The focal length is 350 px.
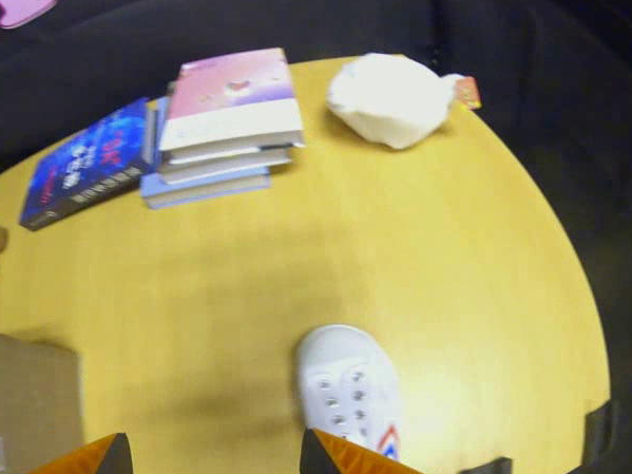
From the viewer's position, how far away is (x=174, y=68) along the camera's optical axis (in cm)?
58.0

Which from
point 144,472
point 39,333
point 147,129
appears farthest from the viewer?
point 147,129

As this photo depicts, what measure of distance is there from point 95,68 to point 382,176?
57.4 cm

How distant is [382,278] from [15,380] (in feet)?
1.264

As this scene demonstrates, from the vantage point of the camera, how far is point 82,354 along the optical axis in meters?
0.322

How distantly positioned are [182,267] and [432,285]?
0.279m

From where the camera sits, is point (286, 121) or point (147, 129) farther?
point (147, 129)

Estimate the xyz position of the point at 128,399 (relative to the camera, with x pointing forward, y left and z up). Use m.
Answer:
(0.292, 0.196, -0.199)

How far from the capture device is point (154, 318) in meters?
0.343

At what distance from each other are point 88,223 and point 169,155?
0.193 meters

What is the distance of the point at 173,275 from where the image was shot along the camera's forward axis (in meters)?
0.372

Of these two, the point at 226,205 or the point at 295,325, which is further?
the point at 226,205

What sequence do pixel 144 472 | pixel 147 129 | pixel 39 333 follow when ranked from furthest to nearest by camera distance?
pixel 147 129 → pixel 39 333 → pixel 144 472

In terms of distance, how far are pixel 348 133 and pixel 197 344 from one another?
375 millimetres

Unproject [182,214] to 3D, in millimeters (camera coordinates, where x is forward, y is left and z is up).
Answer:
(419, 168, 36)

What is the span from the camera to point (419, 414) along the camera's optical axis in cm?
27.7

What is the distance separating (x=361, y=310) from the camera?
33.7 cm

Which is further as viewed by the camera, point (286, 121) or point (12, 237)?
point (12, 237)

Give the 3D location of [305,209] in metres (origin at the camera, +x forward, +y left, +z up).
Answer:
(0.409, 0.011, 0.037)

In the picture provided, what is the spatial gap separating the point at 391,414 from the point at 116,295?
342 millimetres

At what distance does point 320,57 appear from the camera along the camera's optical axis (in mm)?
639

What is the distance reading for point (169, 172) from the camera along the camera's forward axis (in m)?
0.387

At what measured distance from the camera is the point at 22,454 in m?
0.162
